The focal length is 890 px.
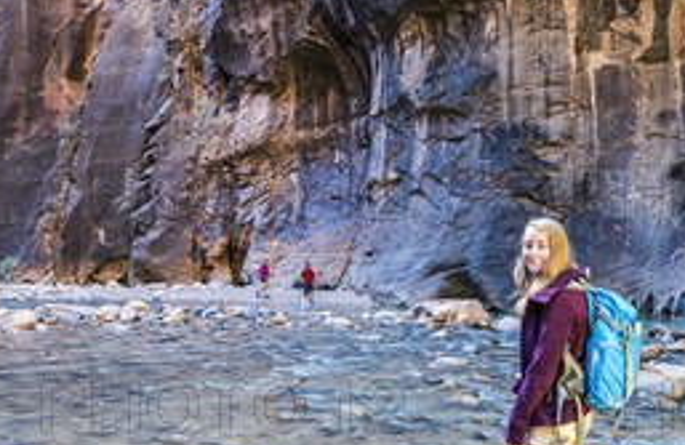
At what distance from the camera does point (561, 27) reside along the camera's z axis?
21989 mm

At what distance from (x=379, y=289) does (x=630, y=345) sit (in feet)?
70.0

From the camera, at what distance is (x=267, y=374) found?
9.48 metres

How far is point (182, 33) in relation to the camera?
1573 inches

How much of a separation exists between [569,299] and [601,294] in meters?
0.13

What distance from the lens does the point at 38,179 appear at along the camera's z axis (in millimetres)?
45684

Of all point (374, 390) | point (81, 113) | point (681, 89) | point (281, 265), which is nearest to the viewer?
point (374, 390)

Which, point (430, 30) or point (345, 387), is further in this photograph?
point (430, 30)

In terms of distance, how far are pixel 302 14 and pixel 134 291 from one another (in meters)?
11.1

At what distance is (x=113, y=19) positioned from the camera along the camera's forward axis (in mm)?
45553

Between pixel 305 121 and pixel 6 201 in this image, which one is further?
pixel 6 201

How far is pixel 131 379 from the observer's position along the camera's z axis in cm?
903

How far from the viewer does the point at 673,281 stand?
62.8 feet

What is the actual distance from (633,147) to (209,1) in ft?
69.2

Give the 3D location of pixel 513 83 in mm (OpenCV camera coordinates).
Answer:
(4232, -3445, 22714)

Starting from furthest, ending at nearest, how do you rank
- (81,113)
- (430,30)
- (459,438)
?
(81,113)
(430,30)
(459,438)

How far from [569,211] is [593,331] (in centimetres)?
1903

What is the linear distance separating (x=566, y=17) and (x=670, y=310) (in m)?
7.55

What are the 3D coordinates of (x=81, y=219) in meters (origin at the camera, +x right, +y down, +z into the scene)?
(-12.48, -0.10, 42.05)

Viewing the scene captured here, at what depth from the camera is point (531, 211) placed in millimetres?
21759

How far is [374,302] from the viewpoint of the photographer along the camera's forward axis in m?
22.4

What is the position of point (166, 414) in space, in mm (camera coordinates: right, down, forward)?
(-1419, 1544, 7069)

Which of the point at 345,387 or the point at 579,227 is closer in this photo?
the point at 345,387
